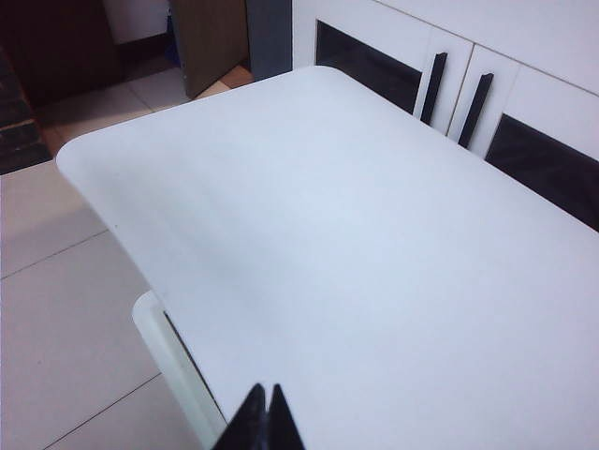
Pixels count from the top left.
[request] which of pixel (547,343) and pixel (482,37) does the camera see from farther away
[reply] pixel (482,37)
[request] Does pixel (562,321) lie farther from the camera than pixel (197,121)? Write 1 for yes and 0 for no.
[reply] 0
[request] From this vantage point, how far off is pixel (252,242) in centimetres?
[reply] 46.3
[request] What distance separates pixel (4,87) from the camera in centimetres?
[reply] 156.4
[request] Taking 40 centimetres as the threshold, is pixel (141,424) beyond it from the camera? Write 1 for yes and 0 for no.
[reply] 1
[request] how far apart pixel (252,242) and pixel (197,121)
I need it in centimetres.
[reply] 25.4
